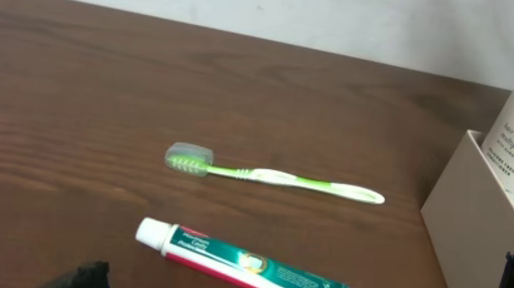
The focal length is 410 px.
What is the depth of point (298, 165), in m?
0.379
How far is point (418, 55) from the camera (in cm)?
62.2
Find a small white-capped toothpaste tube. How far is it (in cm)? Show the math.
Location: (296, 287)
Edge pixels: (239, 285), (252, 253)
Apparent span = √((252 - 239)² + (285 - 253)²) = 35 px
True span ≈ 2.1 cm
Distance from the camera = focal length · true span / apparent span = 410 · 2.1 / 35 = 24.6 cm
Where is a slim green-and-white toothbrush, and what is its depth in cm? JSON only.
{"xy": [189, 158], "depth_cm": 33.3}
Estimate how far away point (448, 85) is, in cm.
61.9
